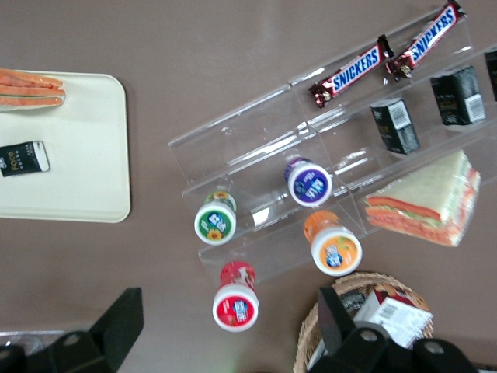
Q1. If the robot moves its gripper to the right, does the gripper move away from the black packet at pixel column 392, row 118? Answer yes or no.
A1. No.

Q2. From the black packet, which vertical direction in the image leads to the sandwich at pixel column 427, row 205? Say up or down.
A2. Down.

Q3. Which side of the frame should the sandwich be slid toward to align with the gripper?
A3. Left.

